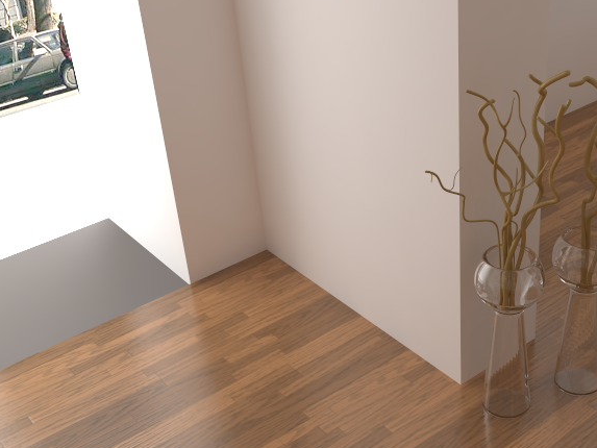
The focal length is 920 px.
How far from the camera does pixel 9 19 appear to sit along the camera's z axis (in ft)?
16.4

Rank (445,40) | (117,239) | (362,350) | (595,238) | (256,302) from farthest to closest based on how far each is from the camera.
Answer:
(117,239), (256,302), (362,350), (595,238), (445,40)

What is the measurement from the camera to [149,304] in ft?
11.5

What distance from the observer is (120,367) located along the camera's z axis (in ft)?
10.5

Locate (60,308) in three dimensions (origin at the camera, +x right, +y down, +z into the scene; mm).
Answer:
(-1033, 370, 4155)

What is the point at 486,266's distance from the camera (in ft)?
8.36

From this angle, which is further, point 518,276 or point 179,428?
point 179,428

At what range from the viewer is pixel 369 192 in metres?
2.96

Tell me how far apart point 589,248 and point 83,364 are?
1.73m

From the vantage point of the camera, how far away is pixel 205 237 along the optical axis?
3.55 m

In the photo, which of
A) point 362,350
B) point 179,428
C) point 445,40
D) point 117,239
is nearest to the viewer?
point 445,40

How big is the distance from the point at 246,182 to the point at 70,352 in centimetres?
88

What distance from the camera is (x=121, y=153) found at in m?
3.68

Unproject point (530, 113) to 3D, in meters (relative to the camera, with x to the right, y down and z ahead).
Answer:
(0.67, -0.32, 2.63)

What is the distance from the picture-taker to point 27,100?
205 inches

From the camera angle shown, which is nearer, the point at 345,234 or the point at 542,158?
the point at 542,158

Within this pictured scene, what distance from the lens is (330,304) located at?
3380 mm

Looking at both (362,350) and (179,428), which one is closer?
(179,428)

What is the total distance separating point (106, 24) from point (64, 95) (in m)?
2.10

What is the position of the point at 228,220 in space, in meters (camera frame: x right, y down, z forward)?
(-0.27, -0.01, 3.58)

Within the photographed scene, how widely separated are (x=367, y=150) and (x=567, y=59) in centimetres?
198

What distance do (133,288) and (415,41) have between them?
7.47 ft

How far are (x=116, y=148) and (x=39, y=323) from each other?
3.04ft
